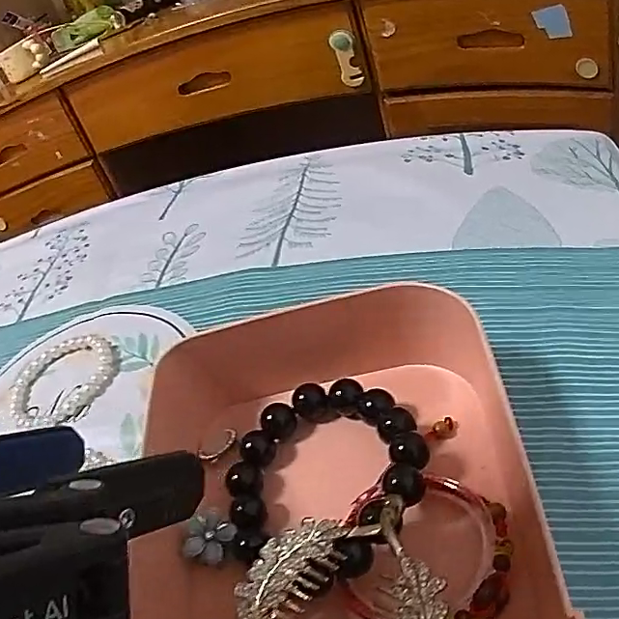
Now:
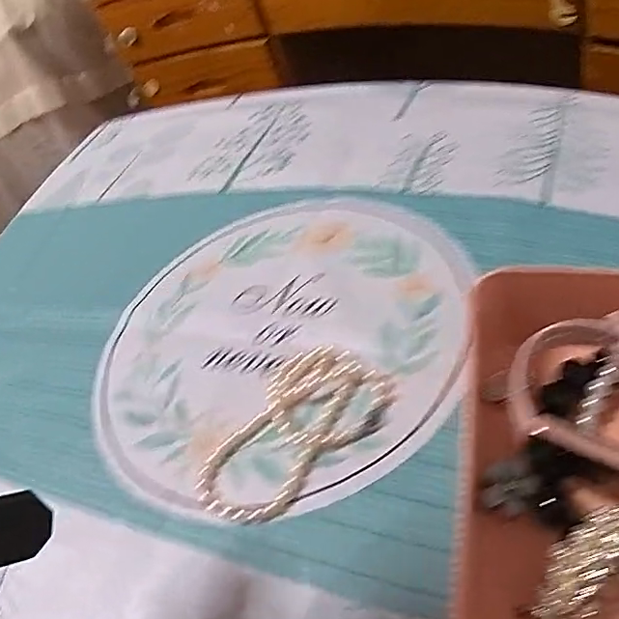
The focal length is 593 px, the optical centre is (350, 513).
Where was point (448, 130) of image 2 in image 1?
[200, 219]
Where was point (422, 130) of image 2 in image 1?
[179, 225]
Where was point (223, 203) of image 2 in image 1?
[18, 332]
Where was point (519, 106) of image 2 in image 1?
[267, 179]
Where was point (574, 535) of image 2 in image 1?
[253, 566]
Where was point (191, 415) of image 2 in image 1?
out of view
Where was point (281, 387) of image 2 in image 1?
hidden
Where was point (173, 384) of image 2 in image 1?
out of view
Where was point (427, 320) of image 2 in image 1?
hidden
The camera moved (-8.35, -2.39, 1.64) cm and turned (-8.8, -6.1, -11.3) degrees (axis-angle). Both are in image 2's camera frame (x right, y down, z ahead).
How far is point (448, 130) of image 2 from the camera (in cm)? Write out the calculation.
Same point in image 1: (200, 219)
Lens distortion: too large to triangulate
Depth: about 32.7 cm
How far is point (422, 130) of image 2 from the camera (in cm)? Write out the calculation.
Same point in image 1: (179, 225)
Lens distortion: too large to triangulate
Depth: about 33.3 cm
